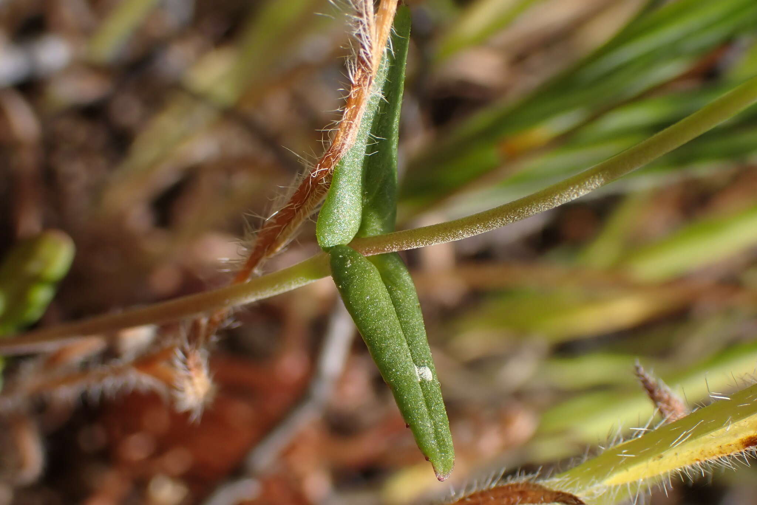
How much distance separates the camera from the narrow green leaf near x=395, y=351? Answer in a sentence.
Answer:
From the lens, the narrow green leaf near x=395, y=351 is about 46mm away.
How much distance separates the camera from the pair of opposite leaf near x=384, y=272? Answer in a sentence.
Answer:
From the lens, the pair of opposite leaf near x=384, y=272 is about 50mm away.
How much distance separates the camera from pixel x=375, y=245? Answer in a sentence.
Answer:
From the lens, pixel x=375, y=245 is about 48mm away.
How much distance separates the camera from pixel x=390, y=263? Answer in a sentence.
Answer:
From the lens, pixel x=390, y=263 is about 50mm away.
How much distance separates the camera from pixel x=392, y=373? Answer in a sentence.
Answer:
From the lens, pixel x=392, y=373 is about 46mm away.
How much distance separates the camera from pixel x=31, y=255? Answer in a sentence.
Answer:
From the lens, pixel x=31, y=255 is about 68mm away.
